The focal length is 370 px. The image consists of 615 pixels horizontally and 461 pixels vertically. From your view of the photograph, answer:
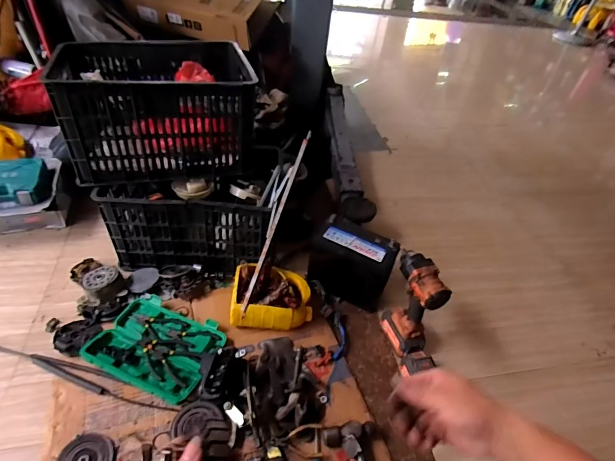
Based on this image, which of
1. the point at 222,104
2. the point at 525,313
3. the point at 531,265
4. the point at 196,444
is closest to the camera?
the point at 196,444

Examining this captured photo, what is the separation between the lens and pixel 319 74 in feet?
6.09

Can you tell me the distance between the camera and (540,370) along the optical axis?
3.802ft

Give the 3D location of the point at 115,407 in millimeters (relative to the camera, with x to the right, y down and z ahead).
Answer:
(-447, 411, 867)

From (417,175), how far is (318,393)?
41.76 inches

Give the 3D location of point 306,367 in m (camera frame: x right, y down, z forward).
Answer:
(-0.004, 0.361, 0.980)

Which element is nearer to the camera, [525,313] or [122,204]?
[122,204]

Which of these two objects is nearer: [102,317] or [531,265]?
[102,317]

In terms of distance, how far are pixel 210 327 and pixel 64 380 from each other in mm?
356

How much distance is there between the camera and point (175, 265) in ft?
3.88

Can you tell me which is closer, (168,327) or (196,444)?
(196,444)

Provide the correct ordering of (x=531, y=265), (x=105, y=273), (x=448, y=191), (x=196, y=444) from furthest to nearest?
(x=448, y=191), (x=531, y=265), (x=105, y=273), (x=196, y=444)

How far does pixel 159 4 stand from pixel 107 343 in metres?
1.44

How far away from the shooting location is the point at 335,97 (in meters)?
1.89

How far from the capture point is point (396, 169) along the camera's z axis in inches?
66.33

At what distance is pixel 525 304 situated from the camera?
3.934 feet

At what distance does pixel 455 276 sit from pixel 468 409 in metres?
1.01

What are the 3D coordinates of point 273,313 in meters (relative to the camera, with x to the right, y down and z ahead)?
(-0.090, 0.222, 0.995)

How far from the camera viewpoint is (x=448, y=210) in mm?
1542

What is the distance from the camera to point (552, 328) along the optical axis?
1.15 meters

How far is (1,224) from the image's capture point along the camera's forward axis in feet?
4.47

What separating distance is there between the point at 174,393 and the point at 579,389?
1.14 m

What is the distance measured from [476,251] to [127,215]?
1232 millimetres
